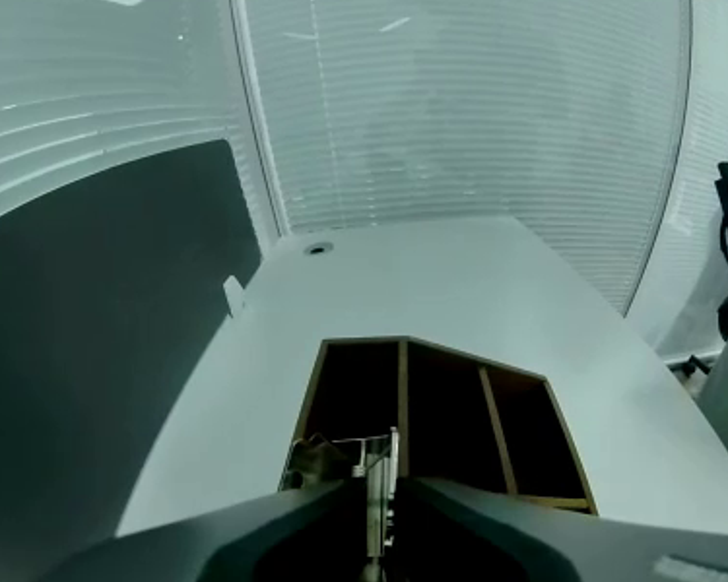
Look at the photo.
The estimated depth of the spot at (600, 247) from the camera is 72.7 cm.
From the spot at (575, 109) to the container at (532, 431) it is 80.2 cm.
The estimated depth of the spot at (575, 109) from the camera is 58.3 cm.
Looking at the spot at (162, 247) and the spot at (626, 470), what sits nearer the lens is the spot at (626, 470).
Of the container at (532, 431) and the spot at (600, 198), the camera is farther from the spot at (600, 198).
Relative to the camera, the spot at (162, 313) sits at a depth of 28.1 cm.
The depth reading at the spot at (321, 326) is 37.6 cm.
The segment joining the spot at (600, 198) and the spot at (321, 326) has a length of 82.6 cm.
